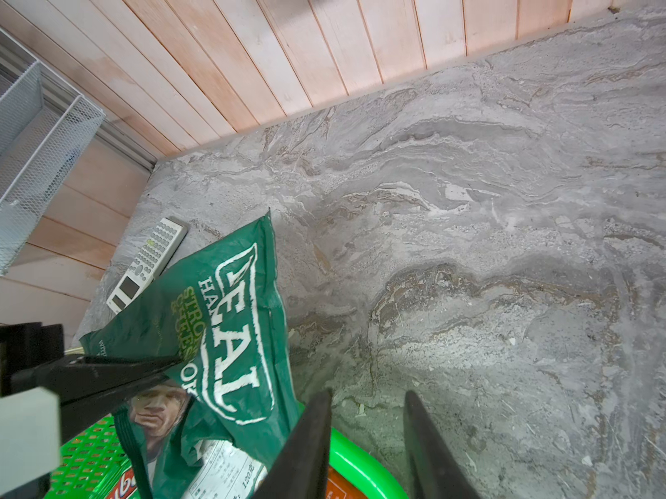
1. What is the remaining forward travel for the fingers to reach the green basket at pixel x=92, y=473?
102 mm.
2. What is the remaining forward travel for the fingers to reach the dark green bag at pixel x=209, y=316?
115 mm.
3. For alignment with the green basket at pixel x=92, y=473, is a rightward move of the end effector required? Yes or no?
No.
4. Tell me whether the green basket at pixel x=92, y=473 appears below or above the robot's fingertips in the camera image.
Below.
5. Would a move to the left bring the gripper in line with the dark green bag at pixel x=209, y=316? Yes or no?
Yes.
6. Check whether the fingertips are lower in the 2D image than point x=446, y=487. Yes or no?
No.
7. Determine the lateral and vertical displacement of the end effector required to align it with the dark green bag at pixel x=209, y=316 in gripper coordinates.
129 mm to the left, 61 mm down.
